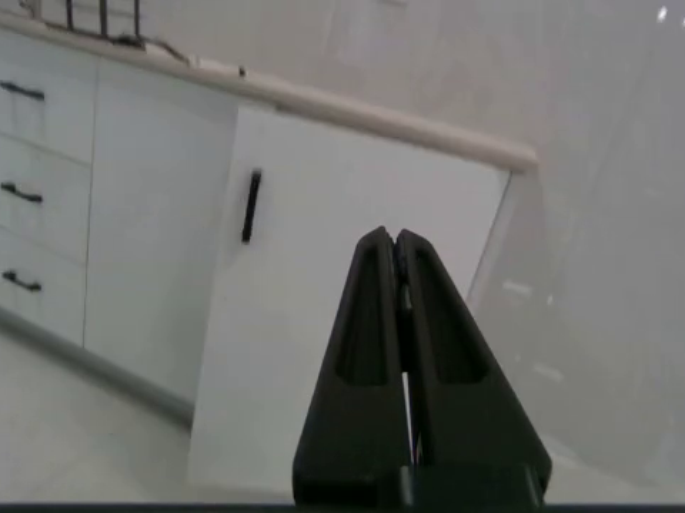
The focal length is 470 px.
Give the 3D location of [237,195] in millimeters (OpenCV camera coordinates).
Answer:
(-191, -109, 858)

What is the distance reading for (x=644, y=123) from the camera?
3.570 ft

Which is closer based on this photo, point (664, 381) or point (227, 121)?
point (227, 121)

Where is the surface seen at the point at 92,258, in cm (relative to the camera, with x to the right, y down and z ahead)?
(-57.8, 0.7, 109.1)

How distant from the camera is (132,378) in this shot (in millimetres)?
1141

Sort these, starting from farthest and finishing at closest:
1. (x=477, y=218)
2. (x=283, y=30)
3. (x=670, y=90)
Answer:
(x=283, y=30) → (x=670, y=90) → (x=477, y=218)

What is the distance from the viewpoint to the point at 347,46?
1331 mm

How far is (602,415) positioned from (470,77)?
103.0cm

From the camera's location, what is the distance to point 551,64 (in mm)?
1137

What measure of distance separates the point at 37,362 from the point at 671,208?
1.603 metres

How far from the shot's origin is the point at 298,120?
0.767 meters

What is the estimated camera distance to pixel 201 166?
0.884 m

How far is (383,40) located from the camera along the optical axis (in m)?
1.287

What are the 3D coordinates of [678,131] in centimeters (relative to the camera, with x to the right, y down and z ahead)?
(80.4, -29.9, 106.5)

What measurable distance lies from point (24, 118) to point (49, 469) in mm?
768

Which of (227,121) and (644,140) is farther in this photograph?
(644,140)

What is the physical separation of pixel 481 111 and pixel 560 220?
0.360 meters

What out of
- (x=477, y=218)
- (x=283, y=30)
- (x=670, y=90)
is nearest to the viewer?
(x=477, y=218)

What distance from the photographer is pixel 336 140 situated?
74.8 cm

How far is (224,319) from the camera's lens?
37.30 inches

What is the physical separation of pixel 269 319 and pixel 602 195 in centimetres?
90.1

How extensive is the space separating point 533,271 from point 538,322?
155mm

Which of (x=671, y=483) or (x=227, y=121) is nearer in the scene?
(x=227, y=121)
